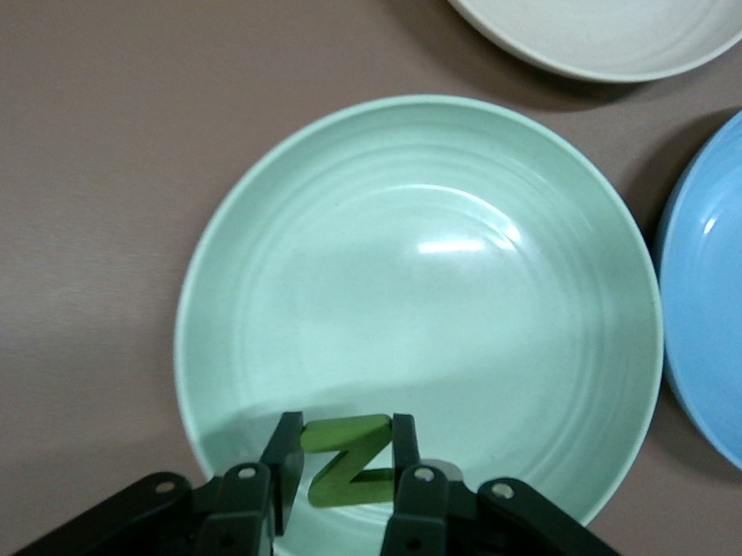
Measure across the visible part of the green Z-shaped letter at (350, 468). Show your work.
True size ≈ 3.1 cm
Opposite edges: (345, 417), (354, 504)
Size in pixels = √((354 − 345)² + (504 − 417)²) = 87 px
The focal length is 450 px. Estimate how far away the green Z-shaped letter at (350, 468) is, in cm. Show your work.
Depth = focal length × true size / size in pixels = 450 × 3.1 / 87 = 16.0 cm
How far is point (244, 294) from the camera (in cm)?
17.9
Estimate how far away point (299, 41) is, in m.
0.19
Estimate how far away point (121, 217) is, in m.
0.18
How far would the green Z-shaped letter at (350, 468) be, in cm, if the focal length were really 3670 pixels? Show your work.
Depth = focal length × true size / size in pixels = 3670 × 3.1 / 87 = 130.8 cm
